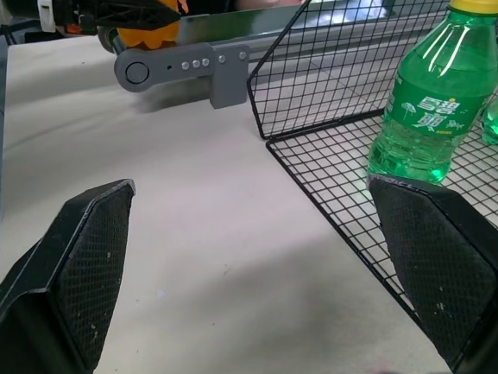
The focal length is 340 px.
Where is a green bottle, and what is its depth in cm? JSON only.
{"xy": [423, 98], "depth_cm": 22.8}
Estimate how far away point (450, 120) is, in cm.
22.9
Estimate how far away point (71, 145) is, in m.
0.327
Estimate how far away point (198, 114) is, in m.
0.373
